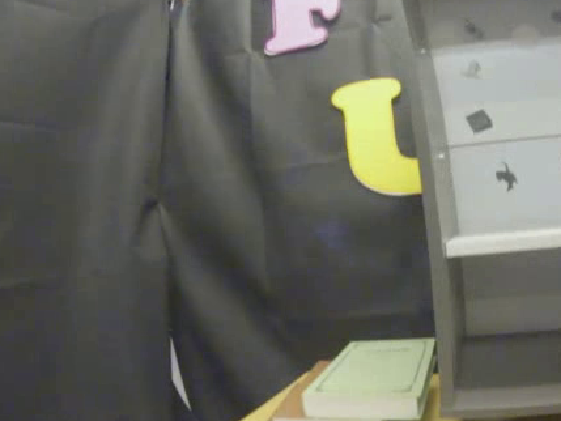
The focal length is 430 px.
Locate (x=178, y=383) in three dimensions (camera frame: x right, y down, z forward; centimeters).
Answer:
(-32.6, 57.9, 113.7)

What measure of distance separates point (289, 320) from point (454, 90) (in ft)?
2.359

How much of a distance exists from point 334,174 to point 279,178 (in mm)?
145

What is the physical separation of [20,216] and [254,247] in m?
0.591

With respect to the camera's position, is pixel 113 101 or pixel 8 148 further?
pixel 113 101

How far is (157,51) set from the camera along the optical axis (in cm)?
125.4

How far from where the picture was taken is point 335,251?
3.160 feet

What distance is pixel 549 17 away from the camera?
618 millimetres

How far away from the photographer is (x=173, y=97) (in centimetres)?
120.9

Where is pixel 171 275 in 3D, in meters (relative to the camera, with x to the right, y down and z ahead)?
(-0.308, 0.200, 1.133)

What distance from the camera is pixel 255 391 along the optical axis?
1068 millimetres

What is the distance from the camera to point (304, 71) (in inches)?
41.84

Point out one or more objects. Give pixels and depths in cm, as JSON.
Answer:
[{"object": "cabinet", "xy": [559, 158], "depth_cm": 61.5}]

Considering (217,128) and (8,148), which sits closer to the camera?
(8,148)

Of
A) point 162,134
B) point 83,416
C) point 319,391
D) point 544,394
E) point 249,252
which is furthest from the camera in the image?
point 162,134

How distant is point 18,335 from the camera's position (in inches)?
29.11

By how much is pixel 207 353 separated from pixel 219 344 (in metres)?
0.072

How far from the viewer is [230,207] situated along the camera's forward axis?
3.569 feet
